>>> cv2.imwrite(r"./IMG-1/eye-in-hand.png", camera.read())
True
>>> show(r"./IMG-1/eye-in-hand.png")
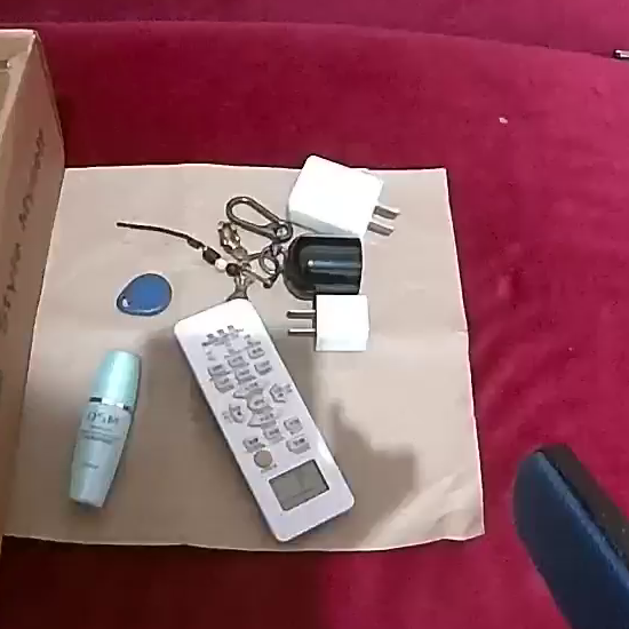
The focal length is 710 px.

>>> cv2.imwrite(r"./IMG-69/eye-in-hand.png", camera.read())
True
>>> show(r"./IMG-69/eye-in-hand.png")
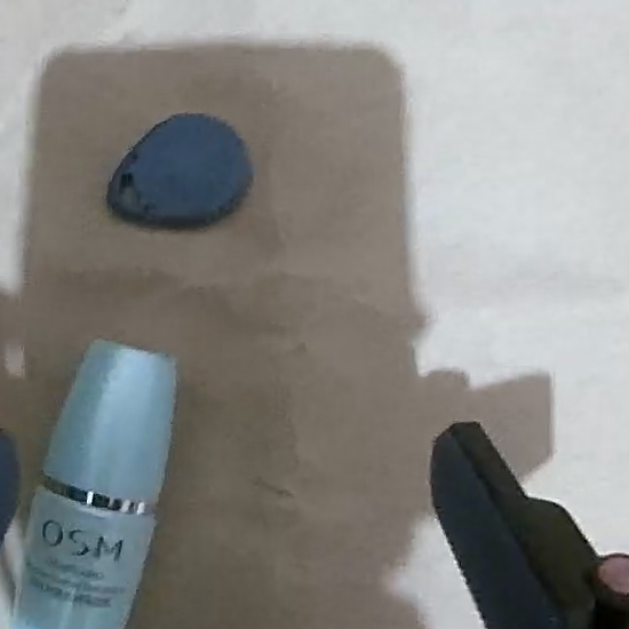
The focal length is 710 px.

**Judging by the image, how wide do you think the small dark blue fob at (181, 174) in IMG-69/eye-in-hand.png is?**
3cm

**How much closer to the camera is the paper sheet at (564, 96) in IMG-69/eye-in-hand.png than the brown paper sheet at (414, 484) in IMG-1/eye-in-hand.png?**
19cm

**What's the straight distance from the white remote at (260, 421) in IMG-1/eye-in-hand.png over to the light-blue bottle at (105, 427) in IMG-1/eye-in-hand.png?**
8cm

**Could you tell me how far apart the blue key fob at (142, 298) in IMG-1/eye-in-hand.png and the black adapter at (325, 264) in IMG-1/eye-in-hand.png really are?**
11cm

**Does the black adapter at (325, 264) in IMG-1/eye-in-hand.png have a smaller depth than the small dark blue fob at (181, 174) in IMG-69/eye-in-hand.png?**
Nope

